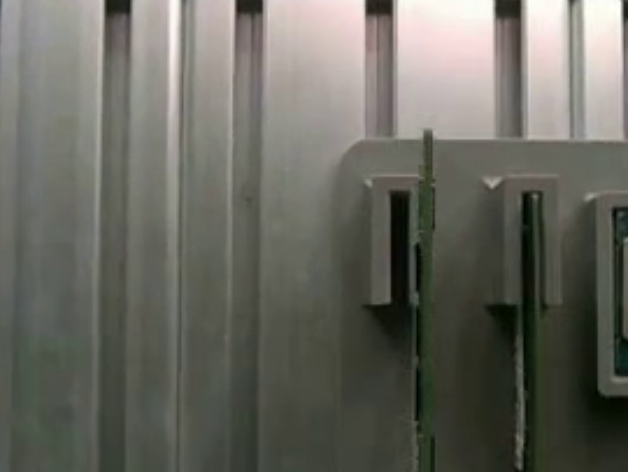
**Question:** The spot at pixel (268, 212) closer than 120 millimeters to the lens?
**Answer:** No

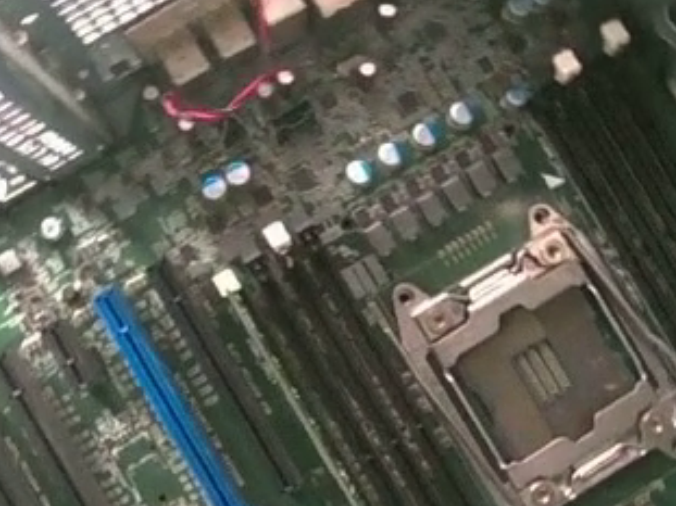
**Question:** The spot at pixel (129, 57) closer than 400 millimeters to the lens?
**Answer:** Yes

